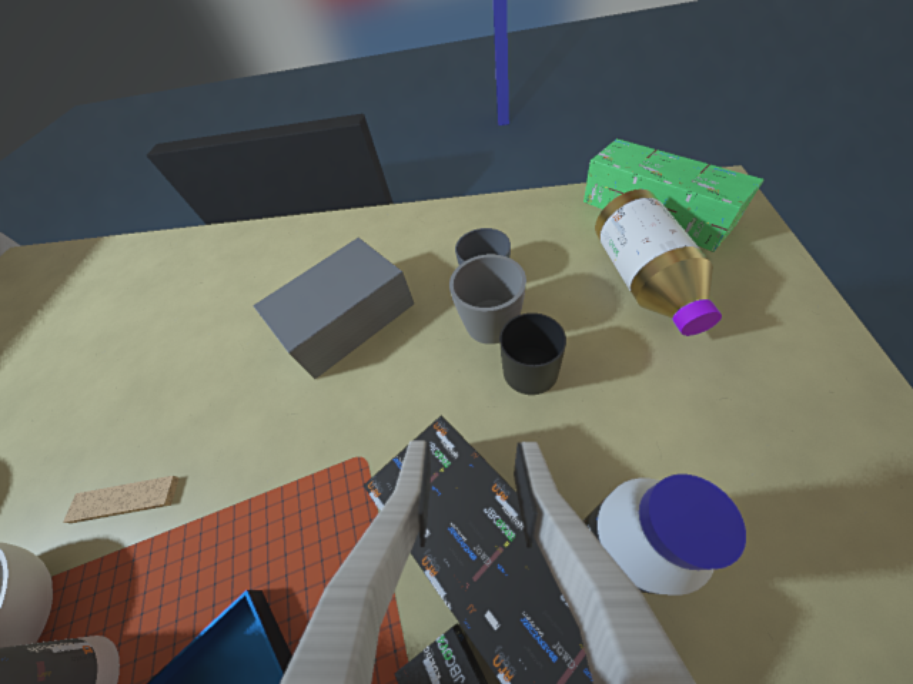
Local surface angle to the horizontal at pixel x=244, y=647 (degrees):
0
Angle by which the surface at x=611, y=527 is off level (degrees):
72
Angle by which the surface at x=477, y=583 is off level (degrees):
0
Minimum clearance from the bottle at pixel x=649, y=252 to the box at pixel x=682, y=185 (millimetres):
12
